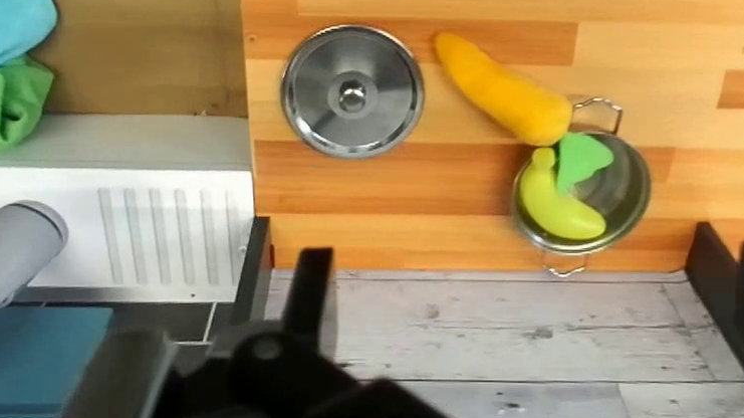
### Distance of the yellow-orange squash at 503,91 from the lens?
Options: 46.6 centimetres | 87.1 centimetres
46.6 centimetres

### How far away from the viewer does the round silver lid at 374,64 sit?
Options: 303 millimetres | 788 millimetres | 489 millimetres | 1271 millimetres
489 millimetres

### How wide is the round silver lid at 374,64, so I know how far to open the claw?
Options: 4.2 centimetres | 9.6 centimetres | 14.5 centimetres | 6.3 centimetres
9.6 centimetres

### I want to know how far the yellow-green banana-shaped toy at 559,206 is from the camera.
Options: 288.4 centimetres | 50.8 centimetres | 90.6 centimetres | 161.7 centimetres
50.8 centimetres

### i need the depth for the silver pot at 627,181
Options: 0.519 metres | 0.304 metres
0.519 metres

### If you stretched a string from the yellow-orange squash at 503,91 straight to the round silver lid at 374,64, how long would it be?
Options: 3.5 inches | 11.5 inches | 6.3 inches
3.5 inches

